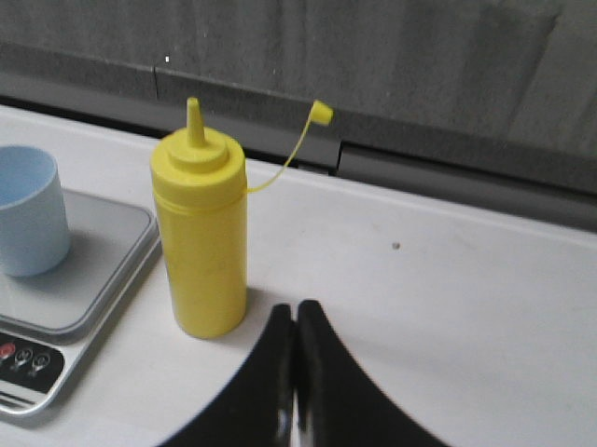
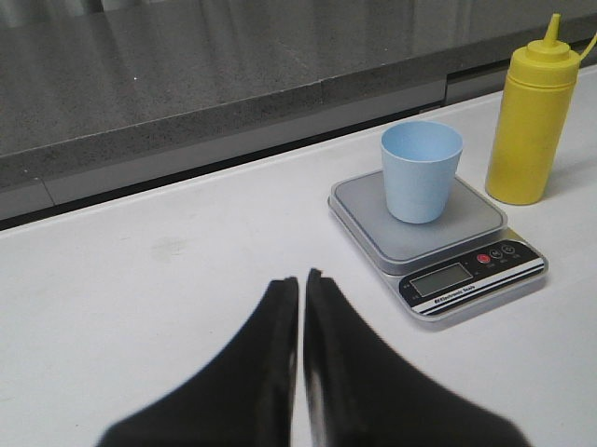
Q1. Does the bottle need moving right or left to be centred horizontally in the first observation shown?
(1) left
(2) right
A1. (2)

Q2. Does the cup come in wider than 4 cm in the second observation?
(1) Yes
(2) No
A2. (1)

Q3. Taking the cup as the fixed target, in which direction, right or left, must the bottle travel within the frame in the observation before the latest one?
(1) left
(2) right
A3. (1)

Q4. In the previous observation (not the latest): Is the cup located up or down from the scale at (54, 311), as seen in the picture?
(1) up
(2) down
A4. (1)

